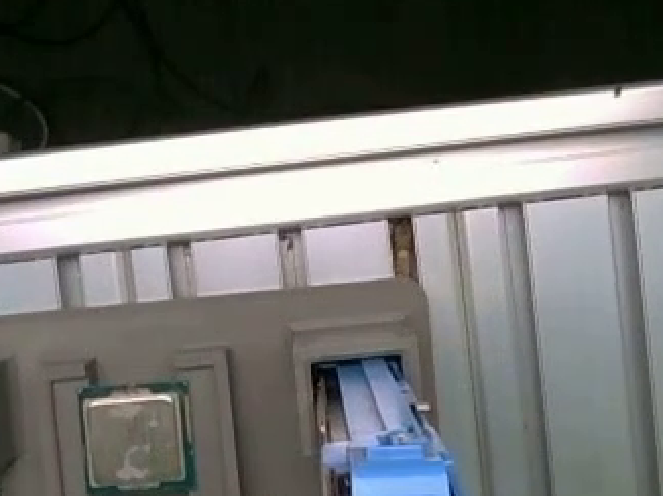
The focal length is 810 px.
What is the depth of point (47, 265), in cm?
28.5
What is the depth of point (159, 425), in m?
0.266
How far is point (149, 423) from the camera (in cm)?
26.6
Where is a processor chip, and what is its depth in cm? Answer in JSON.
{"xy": [133, 425], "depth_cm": 26.6}
